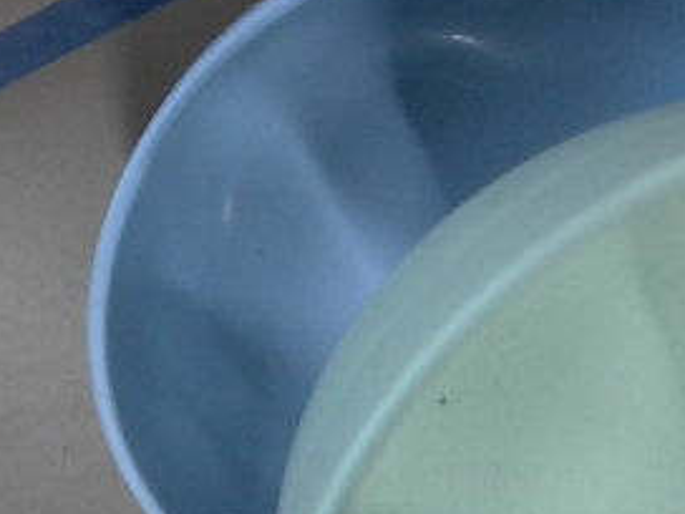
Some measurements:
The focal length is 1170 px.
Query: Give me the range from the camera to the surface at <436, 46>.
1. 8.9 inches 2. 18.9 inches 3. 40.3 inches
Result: 1
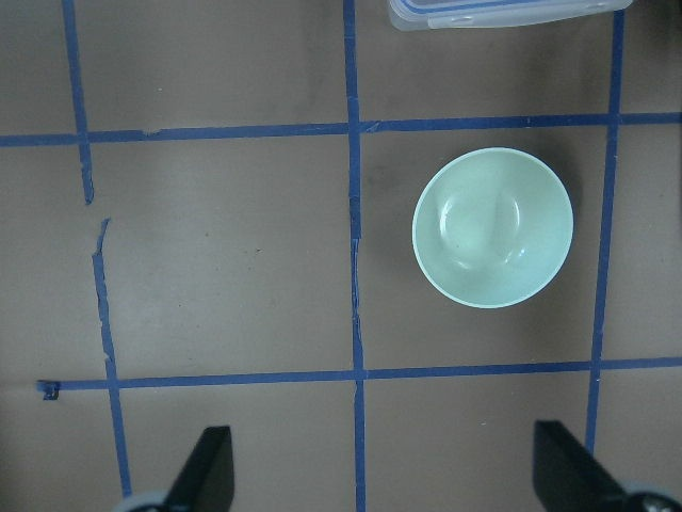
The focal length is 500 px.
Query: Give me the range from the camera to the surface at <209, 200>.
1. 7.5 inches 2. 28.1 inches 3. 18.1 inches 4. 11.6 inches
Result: 3
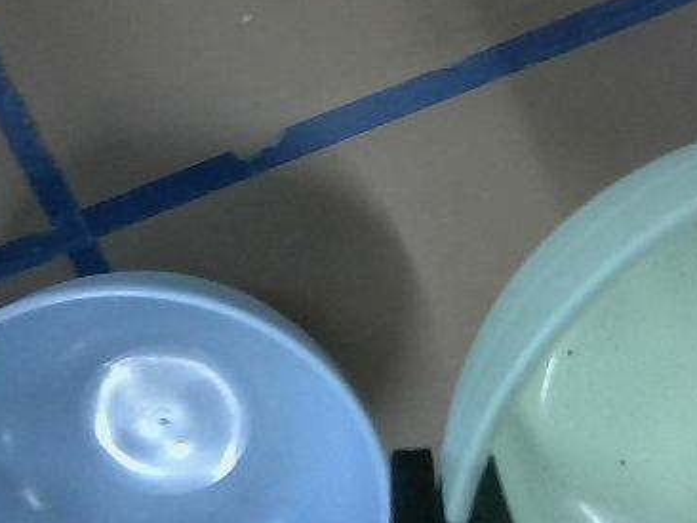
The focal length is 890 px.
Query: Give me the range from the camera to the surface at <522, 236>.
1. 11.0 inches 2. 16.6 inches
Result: 1
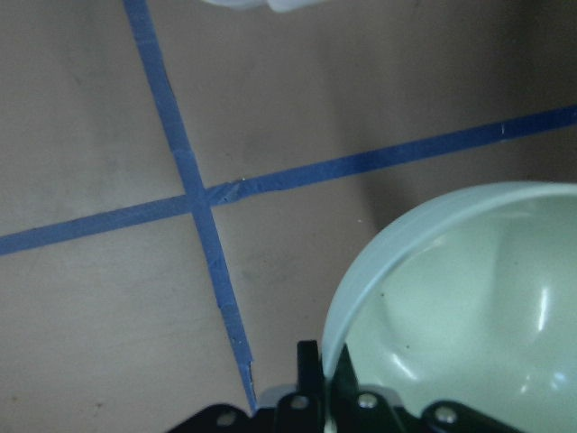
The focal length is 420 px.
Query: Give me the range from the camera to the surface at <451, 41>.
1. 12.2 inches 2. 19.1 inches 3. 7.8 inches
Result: 3
